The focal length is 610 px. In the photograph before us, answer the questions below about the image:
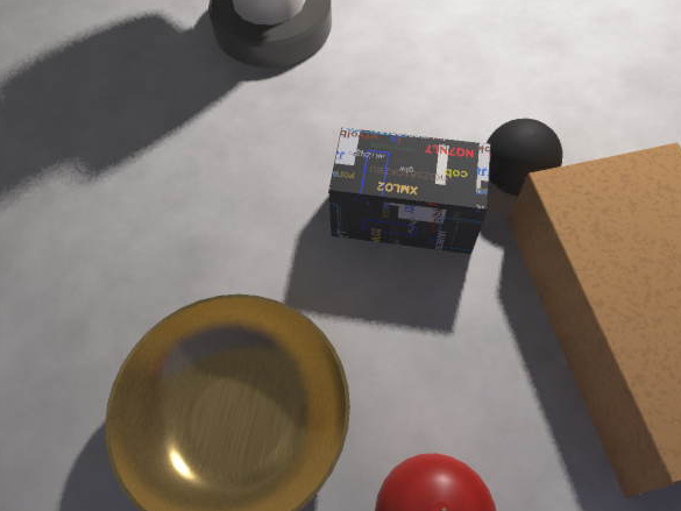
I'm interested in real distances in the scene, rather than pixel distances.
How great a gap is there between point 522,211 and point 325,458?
0.25m

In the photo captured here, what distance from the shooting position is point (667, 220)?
1.491 ft

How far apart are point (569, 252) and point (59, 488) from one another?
0.41m

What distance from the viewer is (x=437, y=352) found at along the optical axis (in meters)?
0.49

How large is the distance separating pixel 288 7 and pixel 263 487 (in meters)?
0.45

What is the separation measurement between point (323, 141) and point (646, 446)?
0.37m

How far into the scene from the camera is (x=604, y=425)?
1.449ft

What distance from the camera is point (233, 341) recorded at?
1.574 feet

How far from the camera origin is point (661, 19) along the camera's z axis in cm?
65.6

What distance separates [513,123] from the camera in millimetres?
516

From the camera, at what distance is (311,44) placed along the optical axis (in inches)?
24.67

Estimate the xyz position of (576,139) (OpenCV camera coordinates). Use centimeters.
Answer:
(22.5, -11.1, 58.4)

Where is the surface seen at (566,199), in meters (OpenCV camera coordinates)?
(0.171, -0.042, 0.465)

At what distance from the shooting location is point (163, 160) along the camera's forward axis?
58.2 centimetres

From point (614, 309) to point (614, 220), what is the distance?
0.237 ft

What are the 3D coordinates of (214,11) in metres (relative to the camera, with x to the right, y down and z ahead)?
(-0.130, -0.253, 0.627)

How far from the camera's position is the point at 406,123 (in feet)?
1.96

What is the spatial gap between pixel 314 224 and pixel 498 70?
0.26m
